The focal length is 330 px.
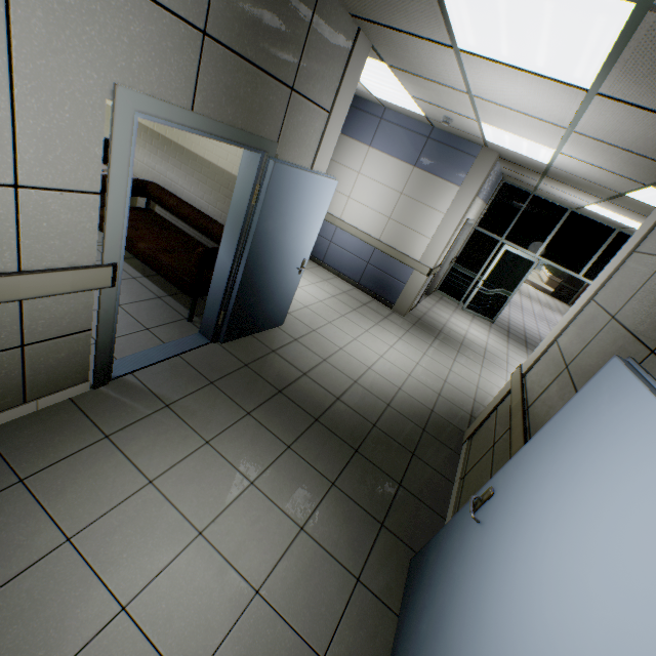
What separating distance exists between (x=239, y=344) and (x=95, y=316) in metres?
1.48

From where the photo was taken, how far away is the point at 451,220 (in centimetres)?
602

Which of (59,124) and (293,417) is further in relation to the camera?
(293,417)

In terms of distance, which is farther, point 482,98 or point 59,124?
point 482,98

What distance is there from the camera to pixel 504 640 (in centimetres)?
123

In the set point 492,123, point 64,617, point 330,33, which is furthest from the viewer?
point 492,123

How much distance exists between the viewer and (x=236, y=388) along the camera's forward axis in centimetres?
332

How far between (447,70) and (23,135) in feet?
10.5

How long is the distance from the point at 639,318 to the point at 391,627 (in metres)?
2.53

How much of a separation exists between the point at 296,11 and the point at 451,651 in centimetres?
390

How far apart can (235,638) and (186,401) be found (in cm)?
174

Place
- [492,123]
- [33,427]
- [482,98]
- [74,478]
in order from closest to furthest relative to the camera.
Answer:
1. [74,478]
2. [33,427]
3. [482,98]
4. [492,123]

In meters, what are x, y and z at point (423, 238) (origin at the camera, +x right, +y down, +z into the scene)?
(1.85, -1.73, 6.34)

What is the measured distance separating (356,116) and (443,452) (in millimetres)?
6165

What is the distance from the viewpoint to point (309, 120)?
3.08 meters

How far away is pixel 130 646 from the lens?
161 centimetres

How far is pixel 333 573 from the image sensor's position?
7.34 ft

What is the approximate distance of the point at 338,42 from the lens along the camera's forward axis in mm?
2852

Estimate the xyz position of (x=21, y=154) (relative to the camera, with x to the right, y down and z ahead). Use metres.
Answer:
(-1.47, -0.83, 1.57)

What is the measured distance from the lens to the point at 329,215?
7.09 meters

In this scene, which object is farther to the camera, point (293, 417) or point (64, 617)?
point (293, 417)

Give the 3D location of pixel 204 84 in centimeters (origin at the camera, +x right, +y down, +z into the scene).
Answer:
(-79, -156, 210)

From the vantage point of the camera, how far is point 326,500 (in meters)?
2.67
